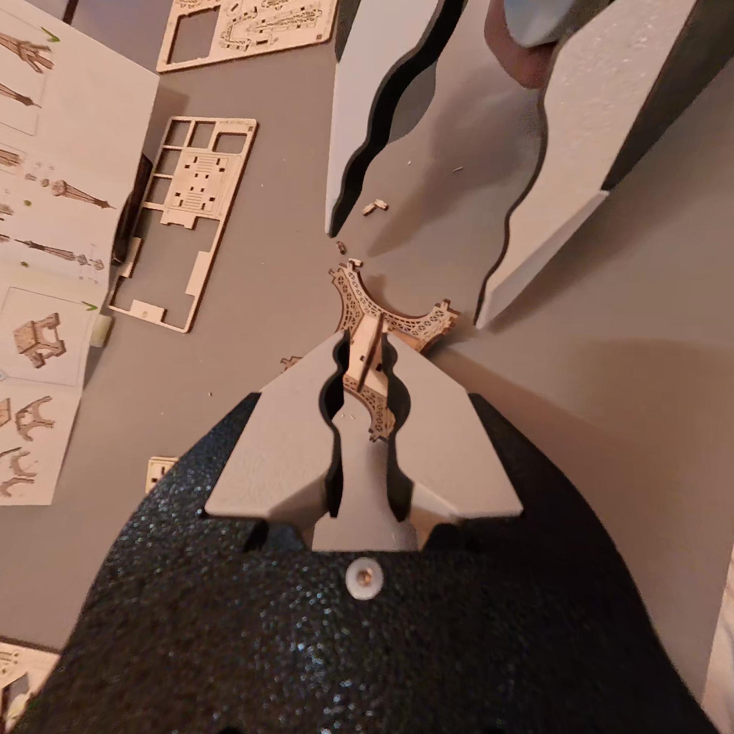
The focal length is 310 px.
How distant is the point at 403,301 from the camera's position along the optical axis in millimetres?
181

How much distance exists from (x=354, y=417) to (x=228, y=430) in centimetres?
10.3

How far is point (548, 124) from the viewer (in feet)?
0.300

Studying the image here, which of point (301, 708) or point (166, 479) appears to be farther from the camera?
point (166, 479)

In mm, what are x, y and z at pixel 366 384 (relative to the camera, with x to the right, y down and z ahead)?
(-1, 10, 177)

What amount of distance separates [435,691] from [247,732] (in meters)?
0.023

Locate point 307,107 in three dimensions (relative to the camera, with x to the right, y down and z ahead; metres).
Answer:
(-0.042, -0.183, 0.218)

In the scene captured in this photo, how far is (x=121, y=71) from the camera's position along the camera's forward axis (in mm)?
226

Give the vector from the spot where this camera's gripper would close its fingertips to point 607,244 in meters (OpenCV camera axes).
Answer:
(0.120, -0.046, 0.000)

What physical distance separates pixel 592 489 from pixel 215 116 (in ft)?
1.160

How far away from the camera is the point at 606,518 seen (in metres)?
0.140

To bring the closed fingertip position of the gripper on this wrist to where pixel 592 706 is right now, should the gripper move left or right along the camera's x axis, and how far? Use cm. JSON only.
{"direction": "right", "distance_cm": 2.8}

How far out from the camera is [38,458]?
23.7cm

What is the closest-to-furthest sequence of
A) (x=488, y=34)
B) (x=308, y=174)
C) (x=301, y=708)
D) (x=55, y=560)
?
(x=301, y=708), (x=488, y=34), (x=308, y=174), (x=55, y=560)

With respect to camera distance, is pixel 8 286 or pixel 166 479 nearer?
pixel 166 479

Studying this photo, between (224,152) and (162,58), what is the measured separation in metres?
0.125

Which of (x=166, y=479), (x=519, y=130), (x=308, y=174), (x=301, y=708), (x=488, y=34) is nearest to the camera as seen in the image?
(x=301, y=708)

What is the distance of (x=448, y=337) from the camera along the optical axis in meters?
0.171

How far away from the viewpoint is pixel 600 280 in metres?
0.152

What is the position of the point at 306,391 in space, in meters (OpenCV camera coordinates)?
(-0.019, 0.008, 0.097)

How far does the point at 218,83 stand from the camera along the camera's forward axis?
0.246 meters

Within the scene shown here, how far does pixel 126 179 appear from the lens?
0.774 ft

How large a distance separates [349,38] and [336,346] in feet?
0.348

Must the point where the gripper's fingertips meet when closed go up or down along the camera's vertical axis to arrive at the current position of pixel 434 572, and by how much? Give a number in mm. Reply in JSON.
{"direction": "down", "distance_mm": 48}

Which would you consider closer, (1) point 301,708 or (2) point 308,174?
(1) point 301,708

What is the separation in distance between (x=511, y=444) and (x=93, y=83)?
35.4cm

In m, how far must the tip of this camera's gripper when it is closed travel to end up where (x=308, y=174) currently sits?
0.137
